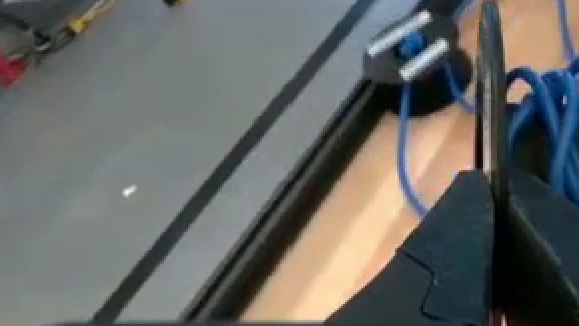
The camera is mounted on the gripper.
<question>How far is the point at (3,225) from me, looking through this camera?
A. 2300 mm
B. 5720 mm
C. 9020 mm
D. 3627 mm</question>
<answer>A</answer>
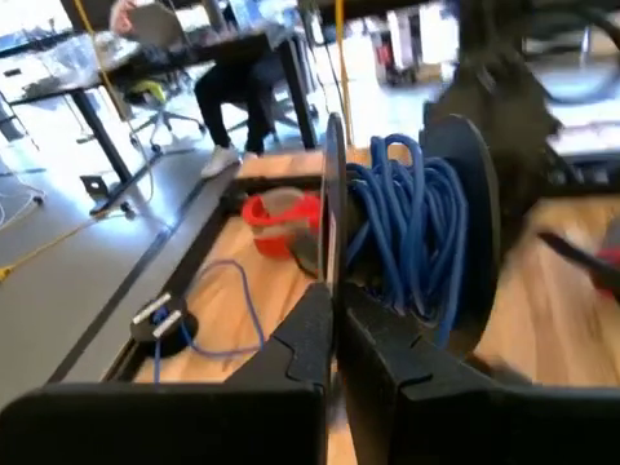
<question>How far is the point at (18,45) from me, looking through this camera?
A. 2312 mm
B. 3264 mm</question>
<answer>B</answer>
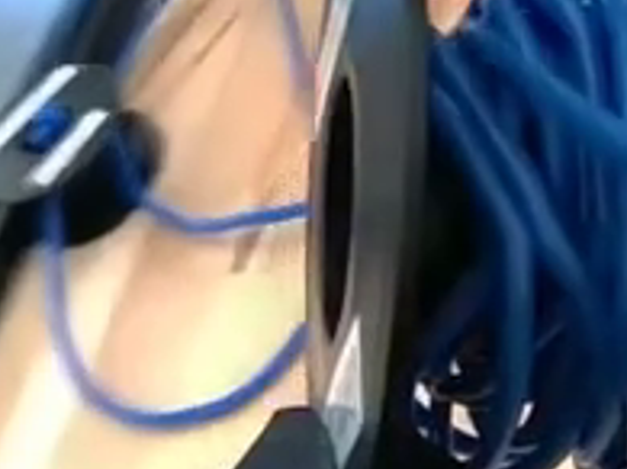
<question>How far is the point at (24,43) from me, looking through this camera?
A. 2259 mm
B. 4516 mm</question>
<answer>A</answer>
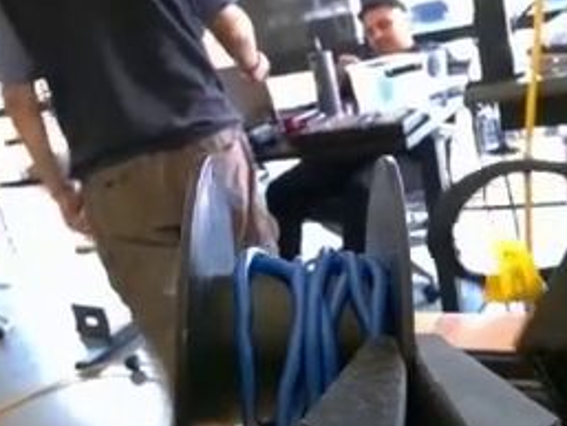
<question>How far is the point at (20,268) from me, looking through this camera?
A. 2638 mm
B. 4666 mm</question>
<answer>B</answer>
